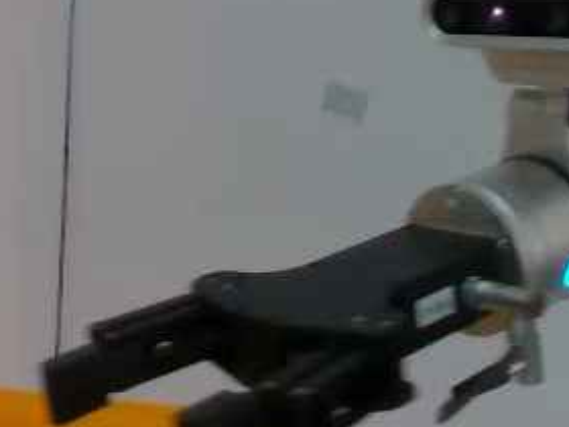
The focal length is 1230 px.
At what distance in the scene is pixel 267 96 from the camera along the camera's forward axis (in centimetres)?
85.0

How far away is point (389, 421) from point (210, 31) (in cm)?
29.3

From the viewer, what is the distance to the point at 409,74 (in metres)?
0.825

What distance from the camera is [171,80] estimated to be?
0.864 m

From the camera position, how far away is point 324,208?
2.778ft

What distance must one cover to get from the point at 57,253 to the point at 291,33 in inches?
8.89

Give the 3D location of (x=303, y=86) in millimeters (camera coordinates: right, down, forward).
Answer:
(13, -87, 843)

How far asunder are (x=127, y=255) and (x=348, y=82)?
19.7 centimetres

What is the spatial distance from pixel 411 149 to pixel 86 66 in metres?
0.235

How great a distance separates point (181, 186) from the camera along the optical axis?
0.869 m

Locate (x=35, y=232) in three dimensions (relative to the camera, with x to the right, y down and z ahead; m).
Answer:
(-0.167, 0.012, 0.861)

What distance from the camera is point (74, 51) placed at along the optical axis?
2.875 feet

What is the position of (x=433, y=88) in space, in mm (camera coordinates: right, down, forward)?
(100, -84, 822)

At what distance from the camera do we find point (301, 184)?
849 mm

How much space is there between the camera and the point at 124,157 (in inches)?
34.50

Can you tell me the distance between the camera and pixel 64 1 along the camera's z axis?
0.867 metres

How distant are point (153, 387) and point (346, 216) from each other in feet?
0.594
